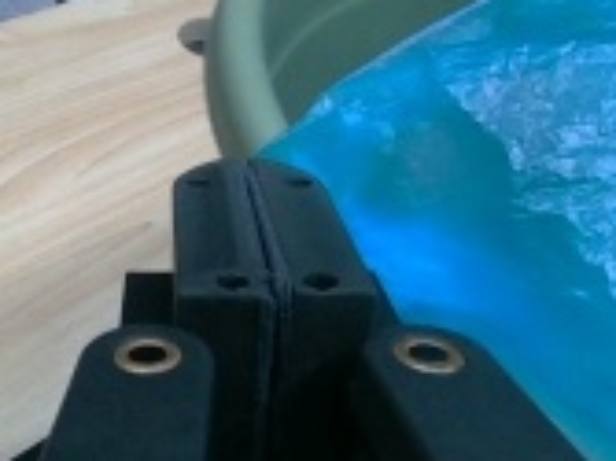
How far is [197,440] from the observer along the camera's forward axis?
0.203 feet

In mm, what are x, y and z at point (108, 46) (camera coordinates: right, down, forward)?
(-122, -113, 475)

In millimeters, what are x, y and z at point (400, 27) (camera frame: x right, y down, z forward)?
(25, -57, 229)

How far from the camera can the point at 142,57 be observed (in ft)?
1.55

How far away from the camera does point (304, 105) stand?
0.21m

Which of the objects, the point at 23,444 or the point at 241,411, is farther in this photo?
the point at 23,444

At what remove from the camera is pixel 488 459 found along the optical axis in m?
0.06

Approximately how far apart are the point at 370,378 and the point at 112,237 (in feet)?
1.00

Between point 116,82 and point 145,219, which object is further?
point 116,82

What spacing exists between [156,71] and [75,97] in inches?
2.16

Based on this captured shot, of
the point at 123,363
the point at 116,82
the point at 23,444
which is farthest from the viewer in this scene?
the point at 116,82

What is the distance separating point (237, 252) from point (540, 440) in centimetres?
3.5

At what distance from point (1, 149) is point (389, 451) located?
364 mm

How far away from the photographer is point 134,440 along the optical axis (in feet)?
0.20

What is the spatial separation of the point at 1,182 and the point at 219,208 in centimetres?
31.2

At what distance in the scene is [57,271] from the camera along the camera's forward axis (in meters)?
0.34

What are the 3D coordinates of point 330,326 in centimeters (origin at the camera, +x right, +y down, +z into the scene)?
(0.2, 0.9, 7.9)

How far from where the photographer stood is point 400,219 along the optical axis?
0.375 feet

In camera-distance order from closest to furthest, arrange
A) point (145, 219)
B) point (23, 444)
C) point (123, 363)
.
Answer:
point (123, 363) < point (23, 444) < point (145, 219)

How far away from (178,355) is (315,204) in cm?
3.1

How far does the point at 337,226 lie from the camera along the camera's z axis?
0.09 meters

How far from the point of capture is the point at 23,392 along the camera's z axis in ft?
0.98
